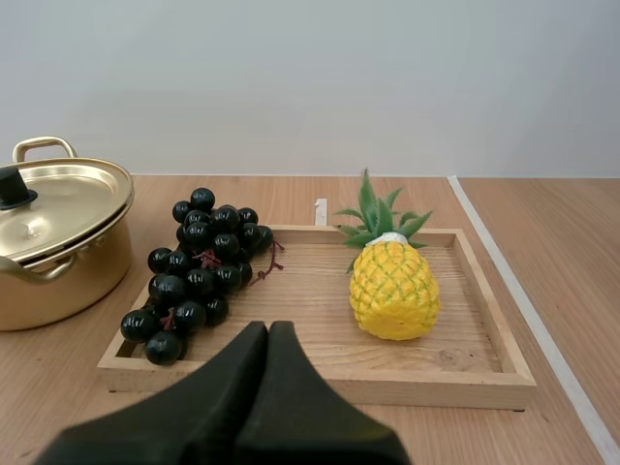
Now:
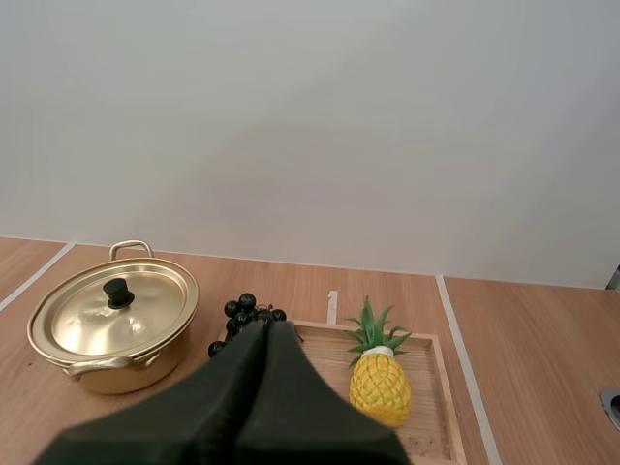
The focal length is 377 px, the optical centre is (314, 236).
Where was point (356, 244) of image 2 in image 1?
[347, 141]
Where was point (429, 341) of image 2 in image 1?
[452, 236]
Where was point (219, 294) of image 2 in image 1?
hidden
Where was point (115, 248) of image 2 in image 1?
[21, 148]
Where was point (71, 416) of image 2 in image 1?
out of view
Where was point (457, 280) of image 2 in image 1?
[474, 180]
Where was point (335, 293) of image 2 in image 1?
[324, 200]
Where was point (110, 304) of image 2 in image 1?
[0, 204]
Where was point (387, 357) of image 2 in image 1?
[400, 244]
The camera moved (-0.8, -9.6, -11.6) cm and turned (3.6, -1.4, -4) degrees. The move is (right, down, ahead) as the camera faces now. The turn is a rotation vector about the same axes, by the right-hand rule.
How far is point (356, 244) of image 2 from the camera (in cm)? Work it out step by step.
Same point in image 1: (347, 141)
Lens distortion: small
Corrected for the turn = (347, 141) rotated by (-3.6, 1.4, 4) degrees = (361, 168)
Shift in y = 168 - 244 = -76 px
Pixels from centre = 168 - 236 = -68 px
Depth = (focal length * move down - pixels from centre * move ahead) / shift = (377 * (-9.6) - (-68) * (-11.6)) / (-76) = (-3619.2 - 788.8) / (-76) = -4408 / (-76) = 58.0 cm
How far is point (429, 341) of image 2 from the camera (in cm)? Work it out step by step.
Same point in image 1: (452, 236)
Lens distortion: small
Corrected for the turn = (452, 236) rotated by (-3.6, 1.4, 4) degrees = (462, 270)
Shift in y = 270 - 341 = -71 px
Pixels from centre = 270 - 236 = 34 px
Depth = (focal length * move down - pixels from centre * move ahead) / shift = (377 * (-9.6) - 34 * (-11.6)) / (-71) = (-3619.2 - (-394.4)) / (-71) = -3224.8 / (-71) = 45.4 cm
